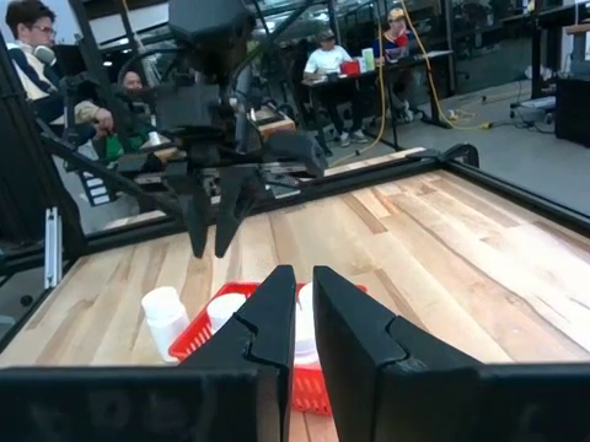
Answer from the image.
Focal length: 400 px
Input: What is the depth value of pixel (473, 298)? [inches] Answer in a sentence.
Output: The depth is 16 inches.
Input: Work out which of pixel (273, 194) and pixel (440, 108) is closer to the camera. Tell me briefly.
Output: Looks like pixel (273, 194).
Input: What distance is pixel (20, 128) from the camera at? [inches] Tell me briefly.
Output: Somewhere near 26 inches.
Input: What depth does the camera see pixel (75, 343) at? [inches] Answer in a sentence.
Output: The camera is 19 inches from pixel (75, 343).
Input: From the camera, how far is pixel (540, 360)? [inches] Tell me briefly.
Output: Around 13 inches.
